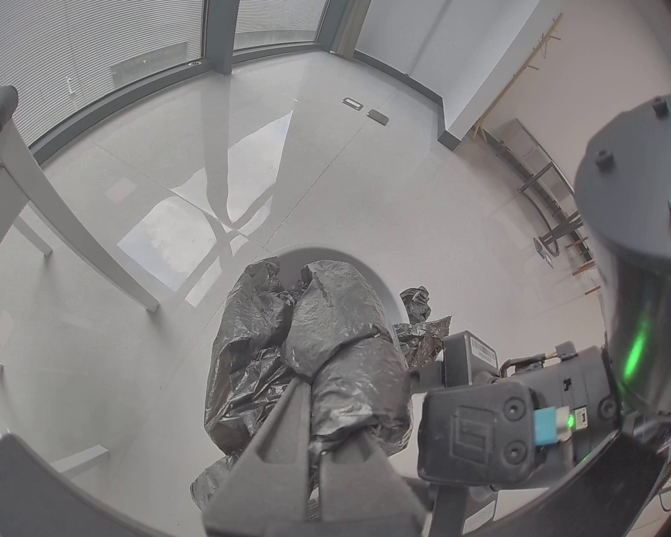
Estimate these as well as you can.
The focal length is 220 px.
Identify whichever of point (204, 318) and point (266, 121) lies farther from the camera.
point (266, 121)
Does point (283, 120) or point (283, 60) sit farther from the camera?
point (283, 60)
Tell me the distance between point (283, 60) and point (266, 121). In m, please.
1.03
Estimate the distance from the camera to point (145, 175). In m, please.
0.48
If I'm looking through this camera, how far away is point (126, 163)? In m, please.
0.47
